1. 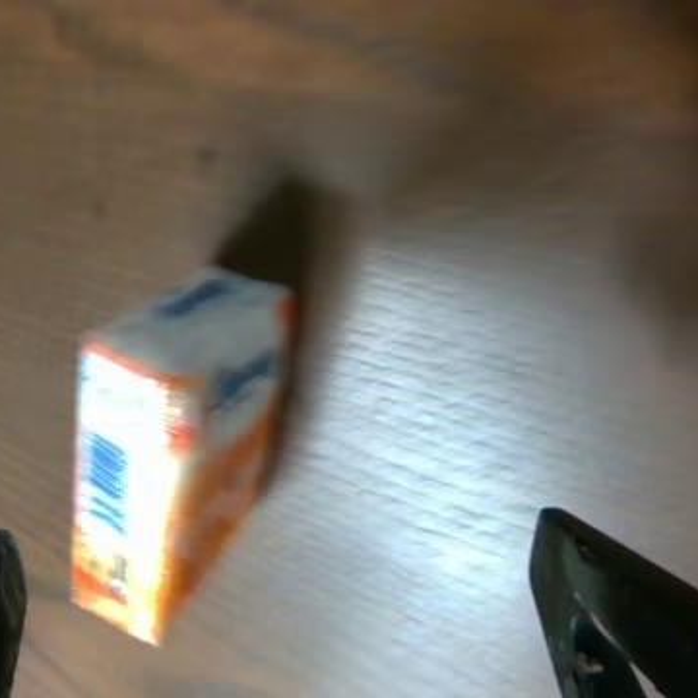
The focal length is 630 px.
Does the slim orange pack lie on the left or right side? left
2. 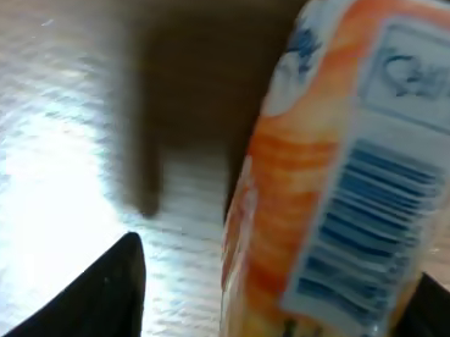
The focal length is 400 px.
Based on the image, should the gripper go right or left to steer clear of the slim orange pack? left
